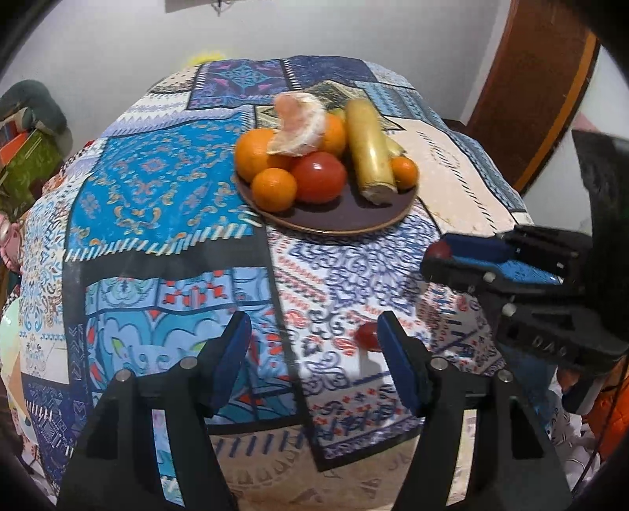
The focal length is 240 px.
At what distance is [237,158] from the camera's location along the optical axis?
0.197m

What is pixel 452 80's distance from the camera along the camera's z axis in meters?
1.314

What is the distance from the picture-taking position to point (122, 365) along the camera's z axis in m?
0.120

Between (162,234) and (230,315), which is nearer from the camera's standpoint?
(230,315)

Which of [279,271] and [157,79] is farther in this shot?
[157,79]

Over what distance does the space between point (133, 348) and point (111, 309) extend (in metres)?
0.040

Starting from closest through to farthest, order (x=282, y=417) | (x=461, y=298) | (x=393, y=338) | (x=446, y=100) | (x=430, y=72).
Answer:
(x=393, y=338) → (x=282, y=417) → (x=461, y=298) → (x=430, y=72) → (x=446, y=100)

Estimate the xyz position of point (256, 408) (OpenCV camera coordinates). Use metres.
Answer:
(-0.037, 0.096, 0.124)

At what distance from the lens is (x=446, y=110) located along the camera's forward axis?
159.3 cm

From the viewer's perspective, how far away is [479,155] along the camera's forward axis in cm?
33.6

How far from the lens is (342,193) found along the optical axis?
234 millimetres

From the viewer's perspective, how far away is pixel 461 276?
118mm

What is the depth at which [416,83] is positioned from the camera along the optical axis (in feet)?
4.280

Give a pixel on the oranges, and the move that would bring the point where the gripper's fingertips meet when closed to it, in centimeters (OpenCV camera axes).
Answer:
(274, 189), offset (-3.1, -8.4, 4.9)

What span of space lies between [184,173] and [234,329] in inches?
8.25

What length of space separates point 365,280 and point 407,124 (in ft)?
1.068

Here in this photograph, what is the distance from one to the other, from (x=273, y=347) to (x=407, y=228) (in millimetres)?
160

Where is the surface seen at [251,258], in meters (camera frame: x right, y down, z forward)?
(-0.050, 0.004, 0.185)
